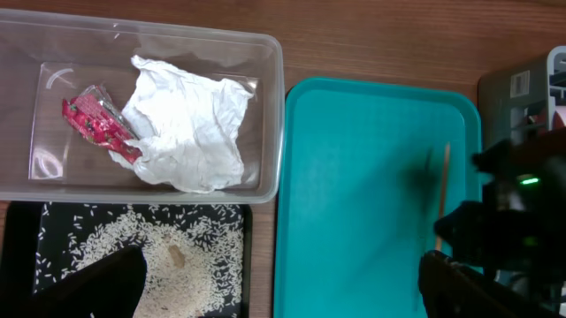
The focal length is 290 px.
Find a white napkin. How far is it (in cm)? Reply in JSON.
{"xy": [183, 110], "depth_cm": 37.3}
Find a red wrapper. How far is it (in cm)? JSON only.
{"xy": [91, 114], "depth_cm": 34.3}
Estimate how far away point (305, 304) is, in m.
0.39
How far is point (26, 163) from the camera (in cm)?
35.5
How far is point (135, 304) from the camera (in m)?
0.09
